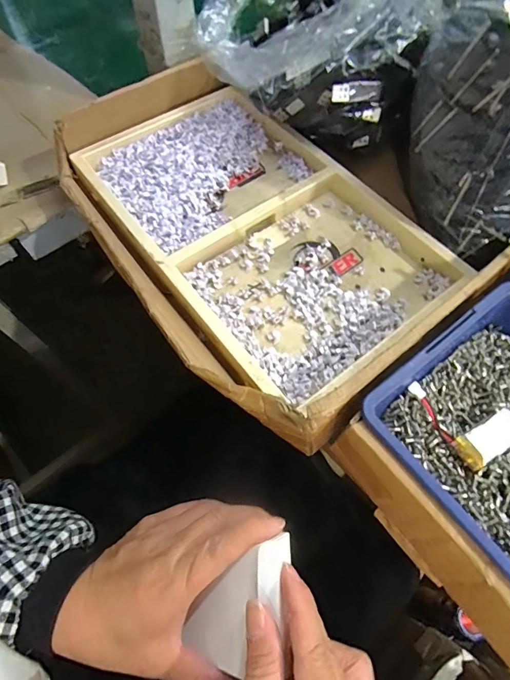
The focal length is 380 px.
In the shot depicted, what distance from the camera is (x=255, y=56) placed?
12.68 inches

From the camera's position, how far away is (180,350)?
0.856 feet

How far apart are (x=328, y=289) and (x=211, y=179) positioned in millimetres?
159

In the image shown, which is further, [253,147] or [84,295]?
[84,295]

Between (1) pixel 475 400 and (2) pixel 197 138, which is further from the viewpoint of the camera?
(2) pixel 197 138

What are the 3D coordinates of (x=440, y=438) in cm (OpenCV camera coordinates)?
(11.3, 6.0, 22.9)

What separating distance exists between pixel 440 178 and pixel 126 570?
1.159ft

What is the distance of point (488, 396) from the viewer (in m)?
0.24

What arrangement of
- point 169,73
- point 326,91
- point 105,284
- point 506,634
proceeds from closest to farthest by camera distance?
point 506,634
point 326,91
point 169,73
point 105,284

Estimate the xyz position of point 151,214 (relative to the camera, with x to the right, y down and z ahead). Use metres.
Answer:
(-0.091, -0.110, 0.331)

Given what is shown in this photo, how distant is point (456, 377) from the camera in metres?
0.24

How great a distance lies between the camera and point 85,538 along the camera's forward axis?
0.27 m

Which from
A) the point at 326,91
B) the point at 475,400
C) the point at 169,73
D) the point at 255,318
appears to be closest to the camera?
the point at 475,400

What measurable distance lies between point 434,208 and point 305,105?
149mm

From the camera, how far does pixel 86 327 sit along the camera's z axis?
130.2cm

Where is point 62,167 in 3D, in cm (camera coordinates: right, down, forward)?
(-16.6, -14.9, 32.6)

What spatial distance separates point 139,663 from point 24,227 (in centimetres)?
36.0

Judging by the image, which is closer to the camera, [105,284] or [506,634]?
[506,634]

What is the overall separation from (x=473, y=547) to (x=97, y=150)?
16.72 inches

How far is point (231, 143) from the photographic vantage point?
37.9 cm

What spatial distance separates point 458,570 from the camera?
0.648 feet

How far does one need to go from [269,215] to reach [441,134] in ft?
0.47

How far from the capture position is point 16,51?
49.6cm
